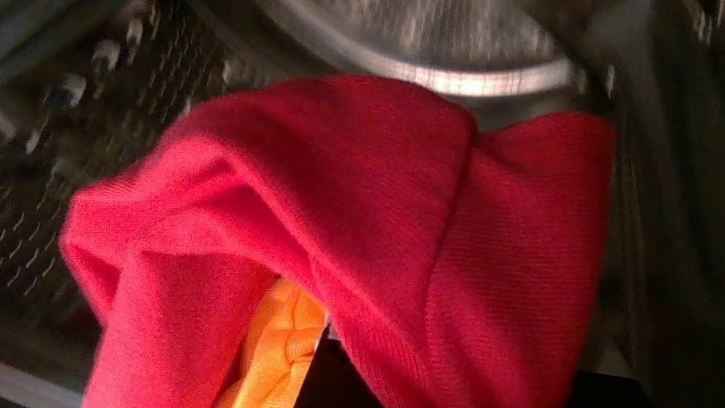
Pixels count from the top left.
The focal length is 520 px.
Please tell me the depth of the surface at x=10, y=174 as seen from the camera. 32.7 centimeters from the camera.
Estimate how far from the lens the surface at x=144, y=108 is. Looks like 42.4 centimeters.
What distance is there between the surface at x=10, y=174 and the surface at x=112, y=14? roughly 15.5 centimeters
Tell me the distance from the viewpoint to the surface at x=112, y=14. About 41.3 centimeters from the camera.
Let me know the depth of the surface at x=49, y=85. 37.4 centimeters.
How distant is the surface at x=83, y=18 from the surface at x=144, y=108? They're about 7.3 centimeters apart.
